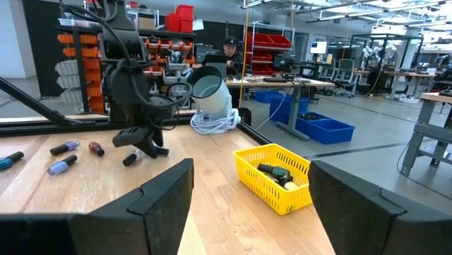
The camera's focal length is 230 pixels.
Tool frame: the yellow tray @ [284, 200]'s up/down offset from the tool axis, in m? A rough figure will do. Use signs: + is up.
Answer: -0.17
How far ahead of the fingertips is the yellow tray @ [284, 200], measured along the gripper's pointing direction, in m? A rough figure will do.
Answer: 0.19
Tell me which way, left or right, the TCP should go for the yellow tray @ [284, 200].
Answer: right
